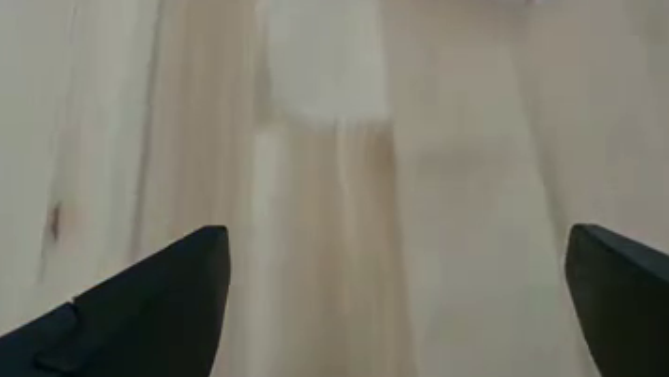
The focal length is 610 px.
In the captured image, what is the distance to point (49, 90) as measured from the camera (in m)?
0.201

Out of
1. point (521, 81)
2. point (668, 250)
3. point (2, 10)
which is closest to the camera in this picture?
point (668, 250)

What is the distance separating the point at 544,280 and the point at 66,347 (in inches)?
5.32

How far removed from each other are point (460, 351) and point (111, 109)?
0.130m

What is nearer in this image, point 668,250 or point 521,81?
point 668,250

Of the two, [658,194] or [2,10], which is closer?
[658,194]

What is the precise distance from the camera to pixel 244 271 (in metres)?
0.173

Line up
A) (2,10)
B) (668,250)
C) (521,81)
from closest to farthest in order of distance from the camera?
(668,250)
(521,81)
(2,10)

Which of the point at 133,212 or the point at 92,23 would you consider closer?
the point at 133,212

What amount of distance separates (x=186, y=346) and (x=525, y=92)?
0.144 meters

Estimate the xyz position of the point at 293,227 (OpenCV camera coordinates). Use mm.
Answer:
(-12, 11, 178)

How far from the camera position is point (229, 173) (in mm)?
186

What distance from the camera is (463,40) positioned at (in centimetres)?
20.2

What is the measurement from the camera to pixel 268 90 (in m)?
0.197

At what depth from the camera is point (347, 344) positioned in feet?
0.538

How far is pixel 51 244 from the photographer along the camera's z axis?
179 mm

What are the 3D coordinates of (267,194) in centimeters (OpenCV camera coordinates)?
(-2.0, 0.1, 18.3)

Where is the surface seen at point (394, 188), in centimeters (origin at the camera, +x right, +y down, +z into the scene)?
(1.8, 0.0, 18.1)

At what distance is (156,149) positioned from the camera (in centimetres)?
19.0

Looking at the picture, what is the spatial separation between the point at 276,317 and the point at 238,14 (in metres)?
0.107

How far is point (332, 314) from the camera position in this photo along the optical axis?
167 mm

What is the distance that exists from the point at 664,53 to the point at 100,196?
0.187 meters
